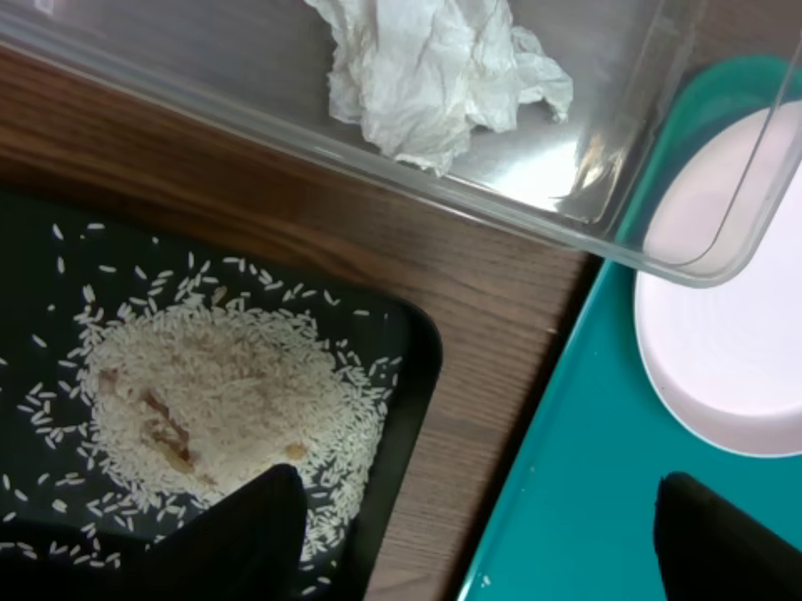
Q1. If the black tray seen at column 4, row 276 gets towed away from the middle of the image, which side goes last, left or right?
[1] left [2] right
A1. [2]

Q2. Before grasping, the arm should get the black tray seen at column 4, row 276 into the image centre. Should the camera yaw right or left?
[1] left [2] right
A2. [1]

